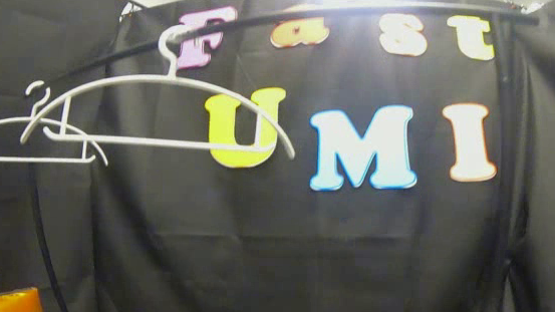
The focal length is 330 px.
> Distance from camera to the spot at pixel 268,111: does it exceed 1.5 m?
No
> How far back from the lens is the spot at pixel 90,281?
That's 1.001 m.
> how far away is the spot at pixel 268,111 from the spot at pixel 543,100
Best guess: 0.950 m.
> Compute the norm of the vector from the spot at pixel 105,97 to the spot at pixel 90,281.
Straight line: 0.832 m.
